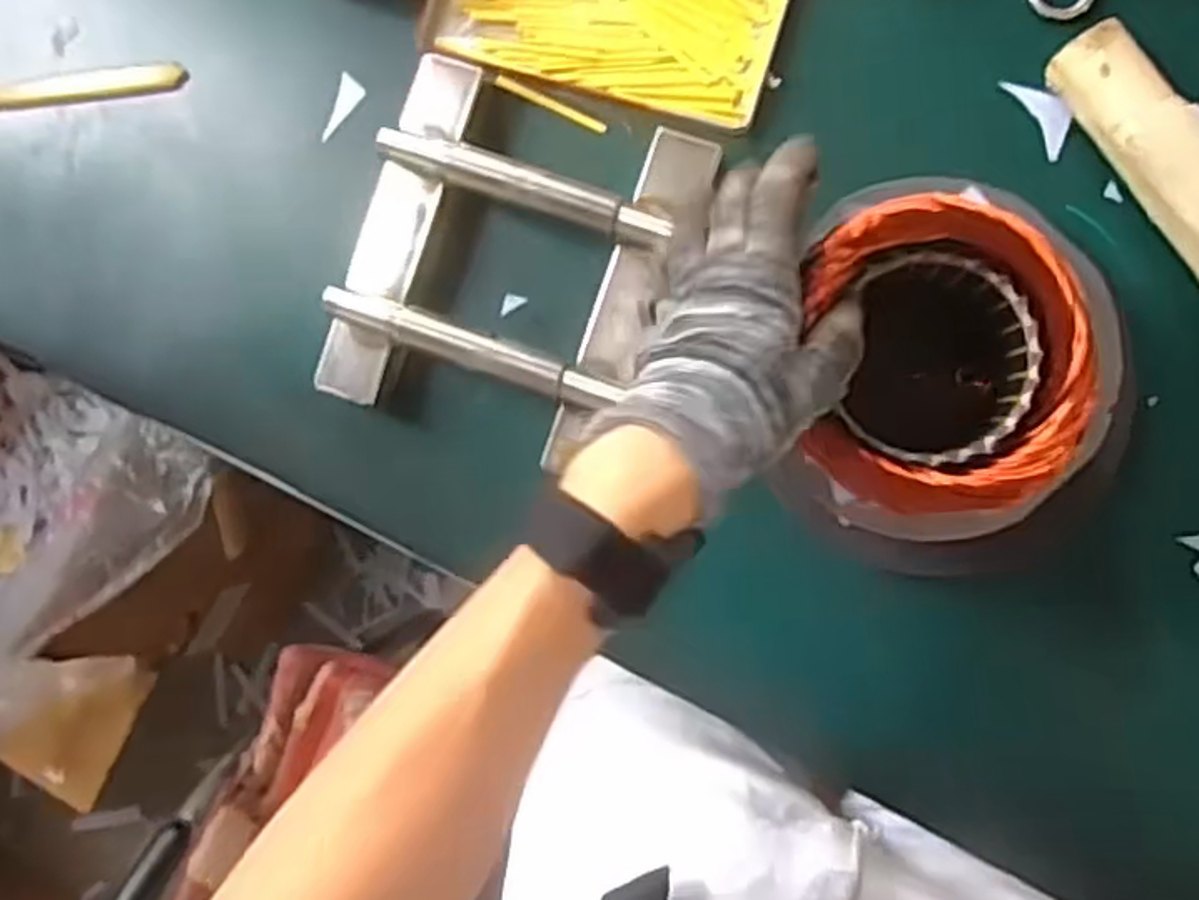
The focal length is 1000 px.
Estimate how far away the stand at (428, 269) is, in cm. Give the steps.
Endpoints: (478, 69), (365, 409)
True size ≈ 19.6 cm
Size in pixels = √((478 - 365)² + (409 - 69)²) = 358 px
Depth = focal length × true size / size in pixels = 1000 × 19.6 / 358 = 54.7 cm
